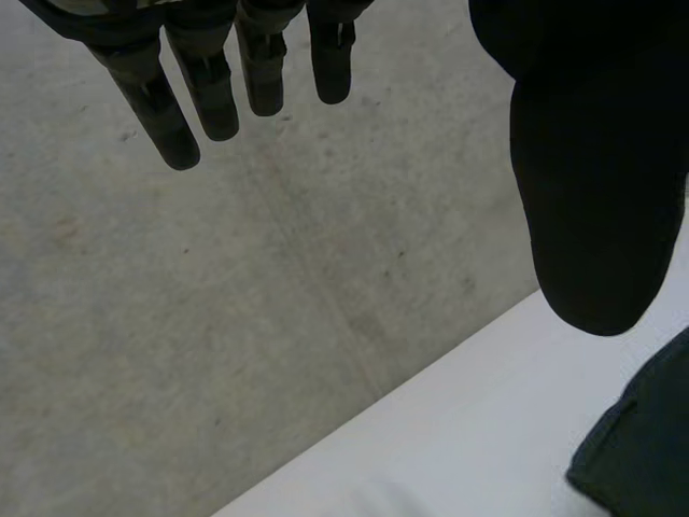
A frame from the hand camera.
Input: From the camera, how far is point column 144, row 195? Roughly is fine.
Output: about 22 inches
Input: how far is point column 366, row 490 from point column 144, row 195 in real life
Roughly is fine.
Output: about 18 inches
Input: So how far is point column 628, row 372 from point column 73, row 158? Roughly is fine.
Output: about 26 inches
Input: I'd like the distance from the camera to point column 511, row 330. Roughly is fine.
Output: about 24 inches
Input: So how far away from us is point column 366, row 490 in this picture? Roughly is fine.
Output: about 16 inches
